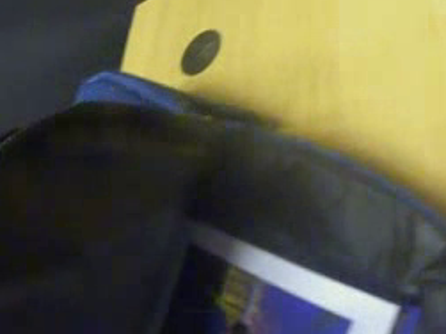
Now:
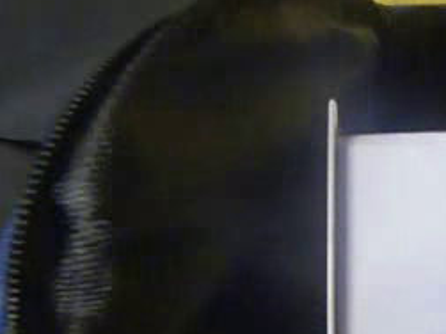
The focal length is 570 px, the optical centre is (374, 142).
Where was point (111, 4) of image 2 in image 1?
out of view
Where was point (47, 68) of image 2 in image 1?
out of view
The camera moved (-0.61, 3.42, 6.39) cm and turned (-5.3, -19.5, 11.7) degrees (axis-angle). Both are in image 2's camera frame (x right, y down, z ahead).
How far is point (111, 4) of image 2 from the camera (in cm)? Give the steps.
Match in image 1: out of view, so can't triangulate
Depth by eye ≈ 55.8 cm
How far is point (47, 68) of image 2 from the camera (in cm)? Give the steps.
Match in image 1: out of view, so can't triangulate
Depth by eye ≈ 57.6 cm
